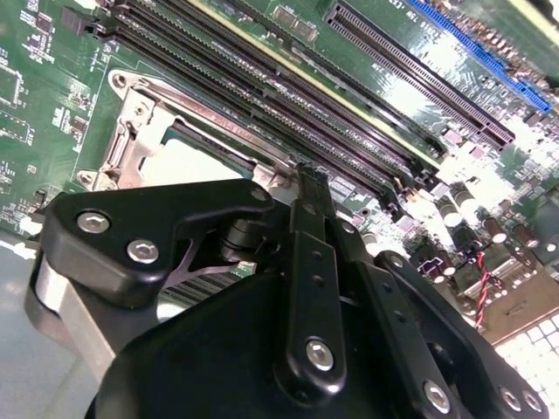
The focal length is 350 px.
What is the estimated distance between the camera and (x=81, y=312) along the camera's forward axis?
0.070 meters

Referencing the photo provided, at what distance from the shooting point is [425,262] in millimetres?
173

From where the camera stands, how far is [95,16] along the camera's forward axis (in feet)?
0.390

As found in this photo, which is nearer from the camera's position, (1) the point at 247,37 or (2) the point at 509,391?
(2) the point at 509,391

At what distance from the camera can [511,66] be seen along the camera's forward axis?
10.9 centimetres

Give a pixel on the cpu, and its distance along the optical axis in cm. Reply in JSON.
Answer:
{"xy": [188, 161], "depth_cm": 15.4}

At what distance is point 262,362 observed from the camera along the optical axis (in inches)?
2.58

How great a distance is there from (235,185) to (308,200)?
0.032 meters

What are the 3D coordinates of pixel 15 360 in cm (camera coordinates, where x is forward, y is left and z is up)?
(15.9, 12.2, -7.1)

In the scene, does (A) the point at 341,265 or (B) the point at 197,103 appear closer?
(A) the point at 341,265

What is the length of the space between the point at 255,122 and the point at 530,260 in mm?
151

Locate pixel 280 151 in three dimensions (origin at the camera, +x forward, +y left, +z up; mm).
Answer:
(156, -1, 25)

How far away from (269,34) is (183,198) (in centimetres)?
7.2

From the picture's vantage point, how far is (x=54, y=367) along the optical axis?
0.165 metres

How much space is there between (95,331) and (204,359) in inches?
0.93

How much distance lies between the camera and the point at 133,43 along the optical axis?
5.13 inches

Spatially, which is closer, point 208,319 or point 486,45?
point 208,319

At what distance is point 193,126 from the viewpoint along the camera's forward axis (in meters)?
0.147
